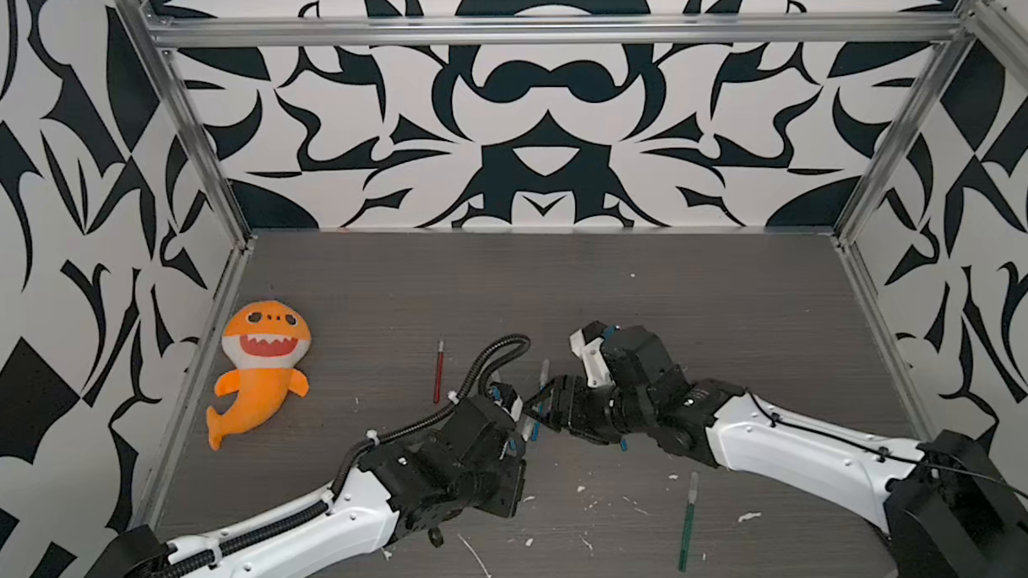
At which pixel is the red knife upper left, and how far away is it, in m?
(437, 385), 1.012 m
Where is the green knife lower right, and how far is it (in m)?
(690, 507), 0.894 m
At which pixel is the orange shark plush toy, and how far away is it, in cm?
(264, 342), 96.6 cm
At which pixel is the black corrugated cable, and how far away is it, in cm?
(326, 501), 52.0 cm
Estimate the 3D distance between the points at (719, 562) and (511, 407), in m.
0.364
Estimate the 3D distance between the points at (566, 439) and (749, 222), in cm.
61.8
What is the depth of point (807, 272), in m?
1.202
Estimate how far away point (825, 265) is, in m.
1.223
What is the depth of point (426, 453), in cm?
64.4
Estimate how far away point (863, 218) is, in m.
1.213
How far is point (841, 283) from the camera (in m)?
1.195
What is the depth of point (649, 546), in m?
0.862
